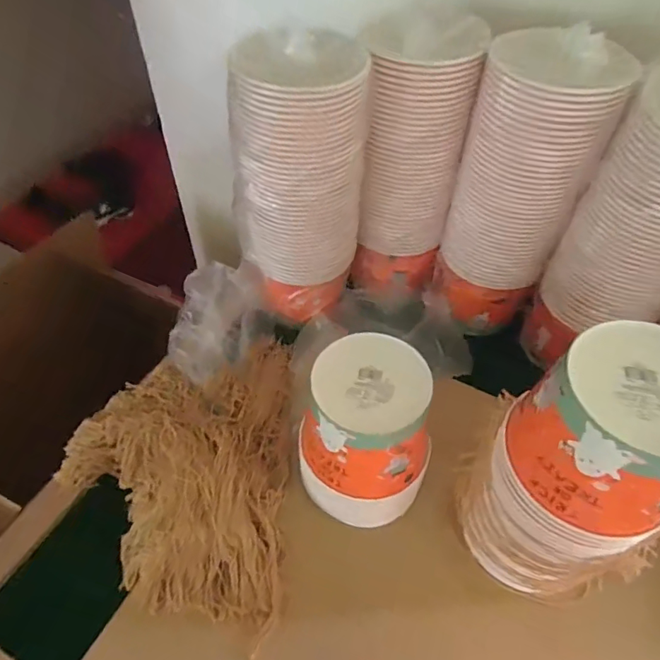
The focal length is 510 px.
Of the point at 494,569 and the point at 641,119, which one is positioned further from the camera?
the point at 494,569

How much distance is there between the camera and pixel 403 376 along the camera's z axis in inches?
21.49

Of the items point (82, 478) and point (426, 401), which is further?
point (82, 478)

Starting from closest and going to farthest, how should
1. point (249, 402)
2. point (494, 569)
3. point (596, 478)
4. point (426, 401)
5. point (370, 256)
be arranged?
point (596, 478), point (426, 401), point (494, 569), point (249, 402), point (370, 256)

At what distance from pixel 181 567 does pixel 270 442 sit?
19.0cm

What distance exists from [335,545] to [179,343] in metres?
0.369

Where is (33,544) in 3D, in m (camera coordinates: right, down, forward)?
(-0.377, 0.273, 0.643)

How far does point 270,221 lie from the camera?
0.676m

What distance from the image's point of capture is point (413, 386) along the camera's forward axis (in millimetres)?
536

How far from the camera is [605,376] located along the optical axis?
1.366 feet

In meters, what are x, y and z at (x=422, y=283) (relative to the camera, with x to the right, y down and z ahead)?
(0.152, -0.076, 0.826)

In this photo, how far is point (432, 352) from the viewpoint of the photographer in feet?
2.503

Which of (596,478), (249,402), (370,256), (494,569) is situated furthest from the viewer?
(370,256)

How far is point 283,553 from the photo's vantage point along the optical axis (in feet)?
2.113

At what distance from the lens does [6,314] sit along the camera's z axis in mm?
1112

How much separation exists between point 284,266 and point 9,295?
74.0cm

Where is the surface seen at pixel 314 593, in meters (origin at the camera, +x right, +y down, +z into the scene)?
(-0.020, 0.341, 0.652)

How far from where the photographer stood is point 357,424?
508 mm

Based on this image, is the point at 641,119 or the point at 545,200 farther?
the point at 545,200

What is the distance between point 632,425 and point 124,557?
1.884ft

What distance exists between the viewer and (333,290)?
0.808 meters

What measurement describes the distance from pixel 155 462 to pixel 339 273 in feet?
1.233
